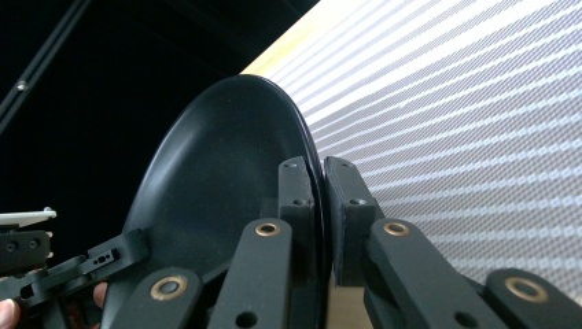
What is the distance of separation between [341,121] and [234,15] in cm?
123.8

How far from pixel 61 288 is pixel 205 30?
1.304 m

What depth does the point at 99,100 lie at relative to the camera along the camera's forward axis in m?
1.038

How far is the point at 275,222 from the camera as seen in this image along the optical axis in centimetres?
7.2

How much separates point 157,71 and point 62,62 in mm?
301

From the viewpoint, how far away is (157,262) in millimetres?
212

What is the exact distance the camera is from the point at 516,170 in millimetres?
145

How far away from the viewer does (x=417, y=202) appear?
17.9 centimetres

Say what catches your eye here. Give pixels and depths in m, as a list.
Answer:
- plate (212, 185): 0.201 m

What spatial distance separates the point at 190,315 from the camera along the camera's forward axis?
4.8 centimetres

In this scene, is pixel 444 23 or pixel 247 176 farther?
pixel 444 23

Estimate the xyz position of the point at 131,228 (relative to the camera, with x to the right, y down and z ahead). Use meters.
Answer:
(-0.125, 0.050, 0.233)

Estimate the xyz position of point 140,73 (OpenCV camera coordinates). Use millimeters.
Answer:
(-570, -347, 1131)

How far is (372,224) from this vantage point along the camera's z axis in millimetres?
74

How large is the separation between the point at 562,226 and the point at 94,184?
3.921 ft

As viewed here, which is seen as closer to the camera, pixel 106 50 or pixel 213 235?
pixel 213 235

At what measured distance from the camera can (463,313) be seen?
0.047 meters

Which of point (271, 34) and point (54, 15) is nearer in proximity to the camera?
point (54, 15)
